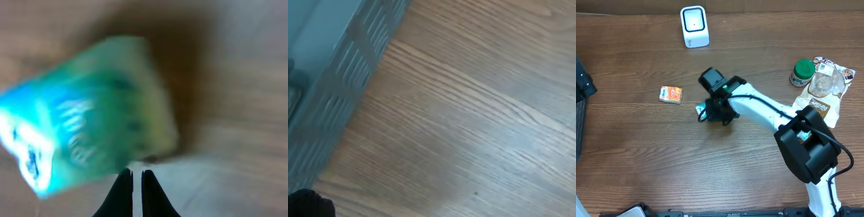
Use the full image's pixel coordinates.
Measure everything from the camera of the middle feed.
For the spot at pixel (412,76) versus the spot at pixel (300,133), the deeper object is the spot at pixel (412,76).
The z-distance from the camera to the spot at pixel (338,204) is four hundred twenty-one millimetres.
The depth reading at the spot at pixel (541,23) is four hundred thirty-three millimetres.
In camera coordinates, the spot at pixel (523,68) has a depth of four hundred twenty-eight millimetres.
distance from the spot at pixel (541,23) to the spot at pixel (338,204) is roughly three hundred ten millimetres
